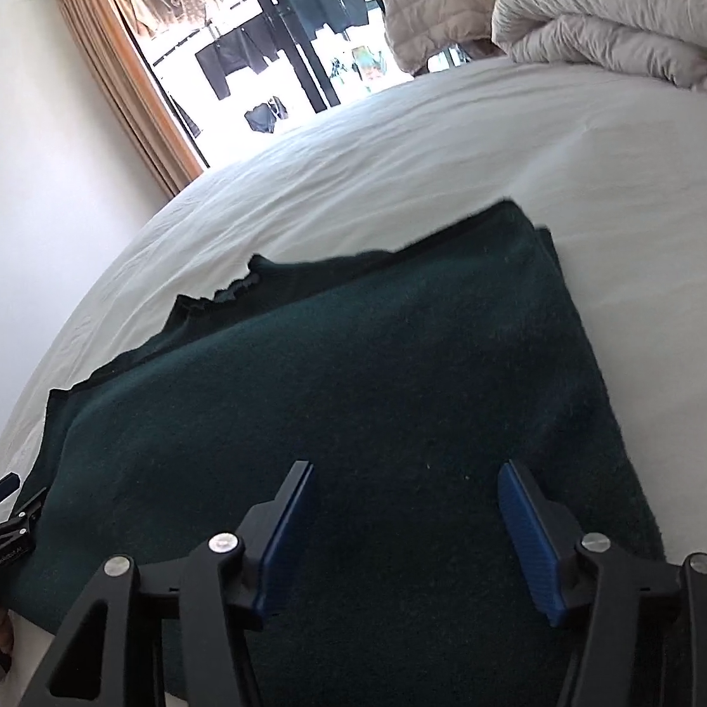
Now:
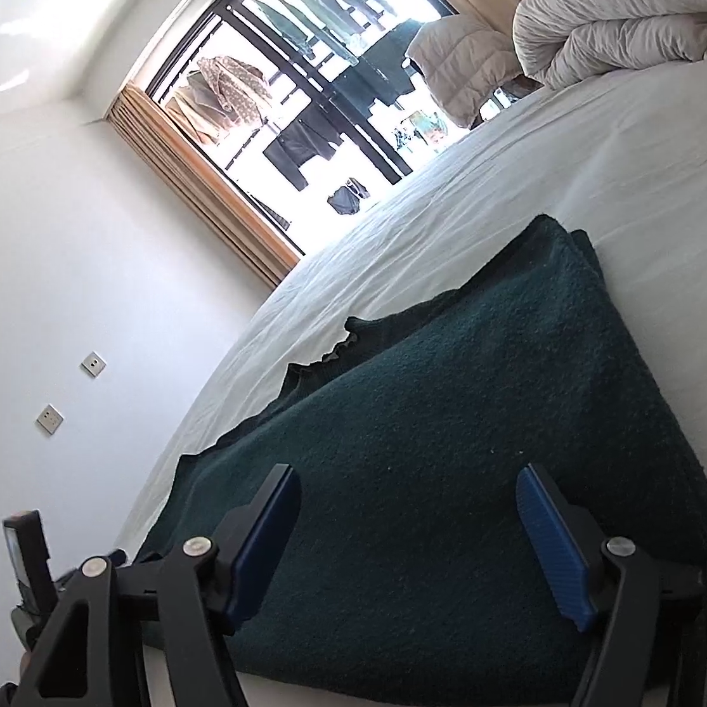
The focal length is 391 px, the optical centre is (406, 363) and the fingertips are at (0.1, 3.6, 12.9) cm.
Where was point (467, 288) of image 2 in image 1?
[402, 255]
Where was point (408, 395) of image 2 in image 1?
[324, 372]
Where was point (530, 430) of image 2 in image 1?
[480, 457]
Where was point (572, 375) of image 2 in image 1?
[535, 406]
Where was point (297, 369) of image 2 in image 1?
[186, 303]
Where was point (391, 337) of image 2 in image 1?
[300, 288]
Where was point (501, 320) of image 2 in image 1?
[446, 309]
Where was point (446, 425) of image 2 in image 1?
[370, 421]
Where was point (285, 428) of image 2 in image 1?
[170, 379]
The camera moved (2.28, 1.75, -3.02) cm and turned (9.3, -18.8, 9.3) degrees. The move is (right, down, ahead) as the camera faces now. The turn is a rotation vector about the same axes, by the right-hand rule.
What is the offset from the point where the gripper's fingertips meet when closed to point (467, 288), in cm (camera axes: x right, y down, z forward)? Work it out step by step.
Match in image 1: (402, 255)
Lens distortion: small
With the camera's turn undone = (402, 255) rotated by (-9.3, 18.8, -9.3) degrees = (519, 309)
Parallax in x = 519 − 467 = 52 px
Pixels from centre = 519 − 406 = 113 px
Depth = (focal length × move right − pixels from centre × move ahead) ÷ parallax = (391 × 2.28 − 113 × (-3.02)) ÷ 52 = (891.48 − (-341.26)) ÷ 52 = 1232.74 ÷ 52 = 23.7 cm
Right of the camera = (x − centre x) × depth ÷ focal length = (467 − 406) × 23.7 ÷ 391 = 3.7 cm
Down from the camera = (y − centre y) × depth ÷ focal length = (288 − 363) × 23.7 ÷ 391 = -4.5 cm
Offset = (right, down, depth) − fingertips = (3.7, -4.5, 23.7) − (0.1, 3.6, 12.9) = (3.6, -8.1, 10.8) cm
Would closing now pinch that exact spot? no
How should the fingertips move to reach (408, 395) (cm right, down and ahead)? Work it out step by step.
Match in image 1: (324, 372)
Lens distortion: small
With the camera's turn undone = (324, 372) rotated by (-9.3, 18.8, -9.3) degrees = (461, 439)
Parallax in x = 461 − 408 = 53 px
Pixels from centre = 461 − 406 = 55 px
Depth = (focal length × move right − pixels from centre × move ahead) ÷ parallax = (391 × 2.28 − 55 × (-3.02)) ÷ 53 = (891.48 − (-166.1)) ÷ 53 = 1057.58 ÷ 53 = 20.0 cm
Right of the camera = (x − centre x) × depth ÷ focal length = (408 − 406) × 20.0 ÷ 391 = 0.1 cm
Down from the camera = (y − centre y) × depth ÷ focal length = (395 − 363) × 20.0 ÷ 391 = 1.6 cm
Offset = (right, down, depth) − fingertips = (0.1, 1.6, 20.0) − (0.1, 3.6, 12.9) = (0.0, -2.0, 7.1) cm
Would closing now pinch that exact spot? no
